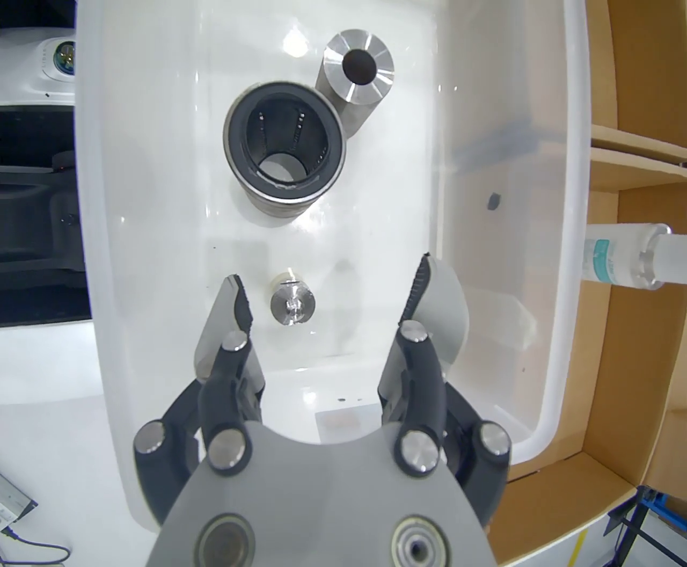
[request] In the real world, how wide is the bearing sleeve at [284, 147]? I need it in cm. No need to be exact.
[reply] 5 cm
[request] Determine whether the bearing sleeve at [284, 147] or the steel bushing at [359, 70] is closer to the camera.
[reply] the steel bushing
